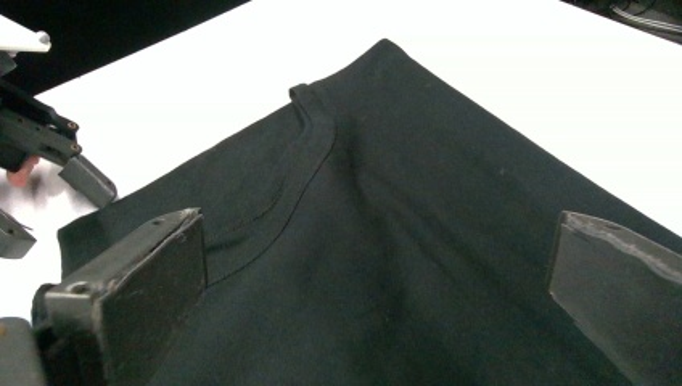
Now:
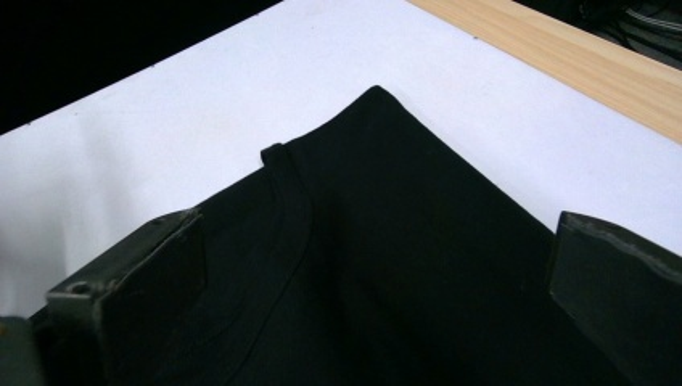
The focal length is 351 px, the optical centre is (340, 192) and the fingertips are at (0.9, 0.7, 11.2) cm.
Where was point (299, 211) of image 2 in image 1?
[324, 132]
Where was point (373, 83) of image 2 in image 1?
[382, 37]
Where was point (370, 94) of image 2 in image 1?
[380, 45]
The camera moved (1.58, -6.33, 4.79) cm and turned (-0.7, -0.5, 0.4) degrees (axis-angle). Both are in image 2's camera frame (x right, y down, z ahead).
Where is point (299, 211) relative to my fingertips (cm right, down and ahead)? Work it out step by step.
Same point in image 1: (324, 132)
Lens distortion: small
With the camera's turn undone = (324, 132) rotated by (0.7, 0.5, -0.4) degrees = (327, 128)
Parallax in y = 128 − 211 = -83 px
Pixels from centre = 128 − 192 = -64 px
Depth = (focal length × move down − pixels from centre × move ahead) ÷ parallax = (351 × (-6.33) − (-64) × 4.79) ÷ (-83) = (-2221.83 − (-306.56)) ÷ (-83) = -1915.27 ÷ (-83) = 23.1 cm
Right of the camera = (x − centre x) × depth ÷ focal length = (299 − 340) × 23.1 ÷ 351 = -2.7 cm
Down from the camera = (y − centre y) × depth ÷ focal length = (211 − 192) × 23.1 ÷ 351 = 1.3 cm
Offset = (right, down, depth) − fingertips = (-2.7, 1.3, 23.1) − (0.9, 0.7, 11.2) = (-3.6, 0.6, 11.9) cm
Would closing now pinch that exact spot? no
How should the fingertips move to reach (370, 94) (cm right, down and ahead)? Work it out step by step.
Same point in image 1: (380, 45)
Lens distortion: small
With the camera's turn undone = (380, 45) rotated by (0.7, 0.5, -0.4) degrees = (382, 39)
Parallax in y = 39 − 94 = -55 px
Pixels from centre = 39 − 192 = -153 px
Depth = (focal length × move down − pixels from centre × move ahead) ÷ parallax = (351 × (-6.33) − (-153) × 4.79) ÷ (-55) = (-2221.83 − (-732.87)) ÷ (-55) = -1488.96 ÷ (-55) = 27.1 cm
Right of the camera = (x − centre x) × depth ÷ focal length = (370 − 340) × 27.1 ÷ 351 = 2.3 cm
Down from the camera = (y − centre y) × depth ÷ focal length = (94 − 192) × 27.1 ÷ 351 = -7.6 cm
Offset = (right, down, depth) − fingertips = (2.3, -7.6, 27.1) − (0.9, 0.7, 11.2) = (1.4, -8.3, 15.9) cm
Would closing now pinch that exact spot? no
